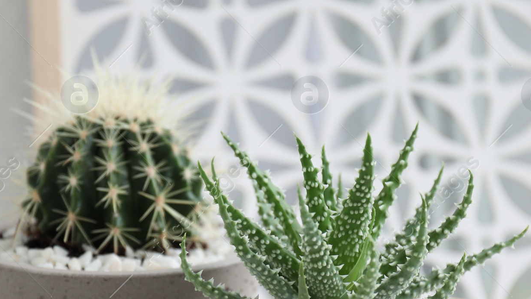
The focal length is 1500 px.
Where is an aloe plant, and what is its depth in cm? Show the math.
Pixel: (336, 253)
Edge pixels: (181, 247), (520, 237)
Size in pixels = √((520 − 181)² + (247 − 237)²) = 339 px
Real size ≈ 12.7 cm
Depth = focal length × real size ÷ size in pixels = 1500 × 12.7 ÷ 339 = 56.2 cm
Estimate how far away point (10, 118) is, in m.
0.845
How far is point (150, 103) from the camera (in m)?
0.666
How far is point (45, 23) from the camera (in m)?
0.820
